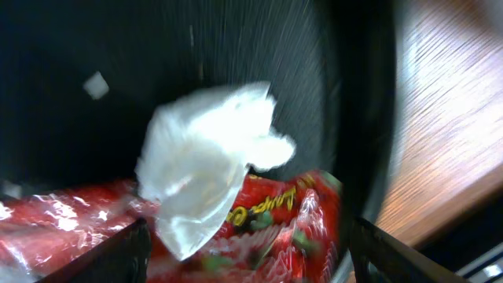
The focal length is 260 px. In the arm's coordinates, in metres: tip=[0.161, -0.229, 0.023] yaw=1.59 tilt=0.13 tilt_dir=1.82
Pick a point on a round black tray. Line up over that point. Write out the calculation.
Round black tray: pixel (118, 47)
Spot straight below the gripper: (247, 221)
Error right in the picture ≈ -0.045 m
Error up in the picture ≈ 0.063 m
Picture right, in the arm's axes = (cos(yaw), sin(yaw)) = (cos(1.59), sin(1.59)) = (-0.019, 1.000)
Picture up, in the arm's axes = (-sin(yaw), cos(yaw)) = (-1.000, -0.019)
Move = error right × picture right + error up × picture up = -0.045 × (-0.019, 1.000) + 0.063 × (-1.000, -0.019) = (-0.062, -0.046) m
New position = tip + move = (0.161, -0.229) + (-0.062, -0.046) = (0.099, -0.275) m
Length of the move = √((-0.062)² + (-0.046)²) = 0.077 m
Lined up already (within 0.02 m)? 0.077 ≥ 0.02, so no
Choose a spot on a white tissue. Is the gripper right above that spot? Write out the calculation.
White tissue: pixel (205, 173)
Spot straight below the gripper: (247, 221)
Error right in the picture ≈ -0.015 m
Error up in the picture ≈ 0.022 m
Picture right, in the arm's axes = (cos(yaw), sin(yaw)) = (cos(1.59), sin(1.59)) = (-0.019, 1.000)
Picture up, in the arm's axes = (-sin(yaw), cos(yaw)) = (-1.000, -0.019)
Move = error right × picture right + error up × picture up = -0.015 × (-0.019, 1.000) + 0.022 × (-1.000, -0.019) = (-0.022, -0.015) m
New position = tip + move = (0.161, -0.229) + (-0.022, -0.015) = (0.139, -0.244) m
Length of the move = √((-0.022)² + (-0.015)²) = 0.027 m
Lined up (within 0.02 m)? 0.027 ≥ 0.02, so no
